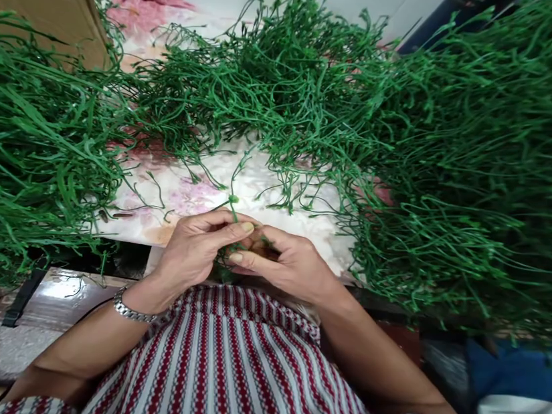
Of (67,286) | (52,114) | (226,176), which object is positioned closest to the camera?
(52,114)

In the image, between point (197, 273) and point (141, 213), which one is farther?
point (141, 213)

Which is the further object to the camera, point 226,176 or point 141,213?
point 226,176

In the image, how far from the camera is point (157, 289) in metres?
0.164

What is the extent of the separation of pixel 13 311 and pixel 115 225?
471 millimetres

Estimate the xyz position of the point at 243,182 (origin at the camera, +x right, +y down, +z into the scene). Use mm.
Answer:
(-46, -46, 297)

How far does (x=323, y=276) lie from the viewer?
213mm

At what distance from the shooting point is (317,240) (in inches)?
11.67

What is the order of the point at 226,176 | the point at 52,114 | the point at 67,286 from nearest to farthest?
the point at 52,114
the point at 226,176
the point at 67,286

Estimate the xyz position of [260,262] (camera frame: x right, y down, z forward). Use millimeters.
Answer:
(-16, 72, 212)

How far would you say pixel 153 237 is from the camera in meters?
0.232

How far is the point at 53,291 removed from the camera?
364 millimetres

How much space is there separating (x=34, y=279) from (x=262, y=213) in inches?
22.29

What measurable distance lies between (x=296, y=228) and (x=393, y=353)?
7.33 inches

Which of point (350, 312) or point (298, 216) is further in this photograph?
point (298, 216)

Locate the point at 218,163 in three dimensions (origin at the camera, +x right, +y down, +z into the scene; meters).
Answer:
(-0.083, -0.085, 0.296)

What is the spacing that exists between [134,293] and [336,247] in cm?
24.4

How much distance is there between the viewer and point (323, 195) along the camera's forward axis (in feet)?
1.081

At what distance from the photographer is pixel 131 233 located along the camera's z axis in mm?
224

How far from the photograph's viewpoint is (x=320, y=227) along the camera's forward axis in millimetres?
306

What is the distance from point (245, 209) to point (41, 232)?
0.721 ft

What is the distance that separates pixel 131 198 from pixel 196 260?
16.0 cm

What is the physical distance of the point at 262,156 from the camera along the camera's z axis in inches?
12.66
